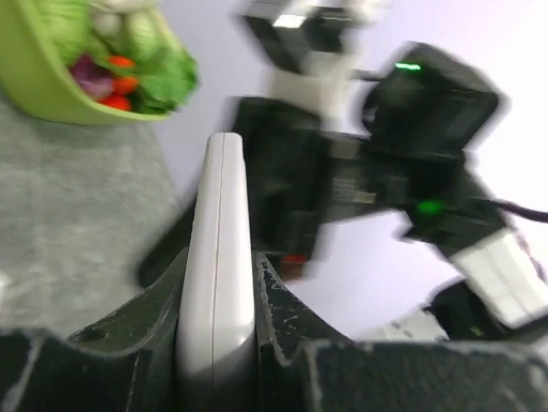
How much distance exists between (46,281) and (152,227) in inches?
10.97

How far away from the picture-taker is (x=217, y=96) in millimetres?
845

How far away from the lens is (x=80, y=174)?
19.41 inches

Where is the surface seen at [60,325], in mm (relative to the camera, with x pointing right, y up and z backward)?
(-196, -110, -368)

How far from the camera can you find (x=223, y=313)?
3.28 inches

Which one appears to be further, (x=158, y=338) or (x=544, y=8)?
(x=544, y=8)

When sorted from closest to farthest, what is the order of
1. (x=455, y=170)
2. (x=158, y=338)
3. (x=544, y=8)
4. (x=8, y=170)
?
(x=158, y=338)
(x=455, y=170)
(x=8, y=170)
(x=544, y=8)

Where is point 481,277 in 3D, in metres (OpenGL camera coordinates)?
(0.182, -0.063, -0.379)

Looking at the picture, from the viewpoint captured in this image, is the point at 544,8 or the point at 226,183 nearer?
the point at 226,183

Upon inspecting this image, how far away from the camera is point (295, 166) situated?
21.8 centimetres

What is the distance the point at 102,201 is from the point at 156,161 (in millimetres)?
263

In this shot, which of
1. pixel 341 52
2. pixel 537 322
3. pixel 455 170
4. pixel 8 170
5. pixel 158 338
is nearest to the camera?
pixel 158 338

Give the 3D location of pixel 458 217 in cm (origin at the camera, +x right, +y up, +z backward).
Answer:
(13.0, -0.8, -30.3)

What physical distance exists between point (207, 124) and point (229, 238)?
30.31 inches

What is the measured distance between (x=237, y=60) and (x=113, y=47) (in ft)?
1.022

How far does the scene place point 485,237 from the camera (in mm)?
323

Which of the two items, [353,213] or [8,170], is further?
[8,170]

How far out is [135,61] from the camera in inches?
22.96

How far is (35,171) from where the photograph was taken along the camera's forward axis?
411 millimetres

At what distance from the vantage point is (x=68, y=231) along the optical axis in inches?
16.99

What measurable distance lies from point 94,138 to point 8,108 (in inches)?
6.28

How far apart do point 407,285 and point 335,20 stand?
0.742 m

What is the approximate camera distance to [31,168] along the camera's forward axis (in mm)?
406
